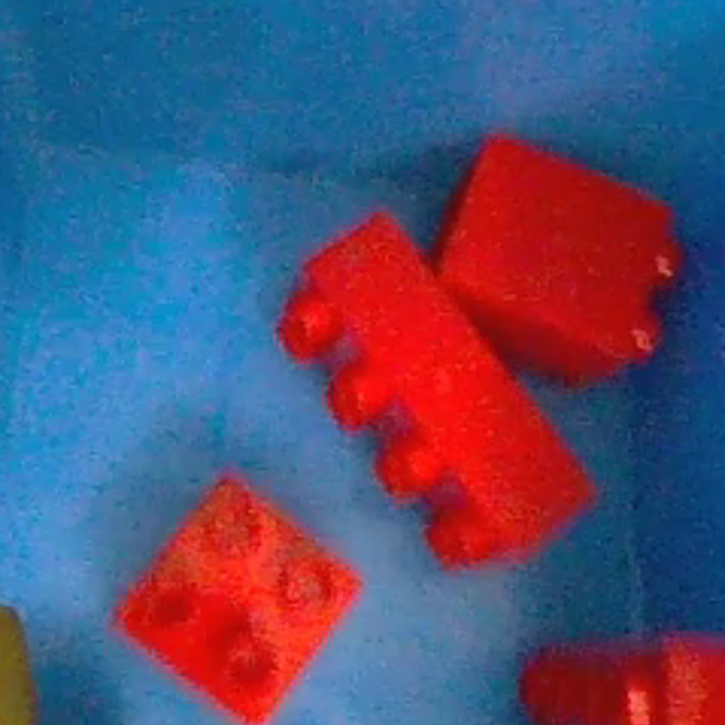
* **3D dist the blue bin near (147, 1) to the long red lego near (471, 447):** 9.4 cm
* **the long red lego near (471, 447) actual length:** 6.5 cm
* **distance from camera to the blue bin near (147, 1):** 19.2 cm
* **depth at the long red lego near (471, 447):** 20.8 cm
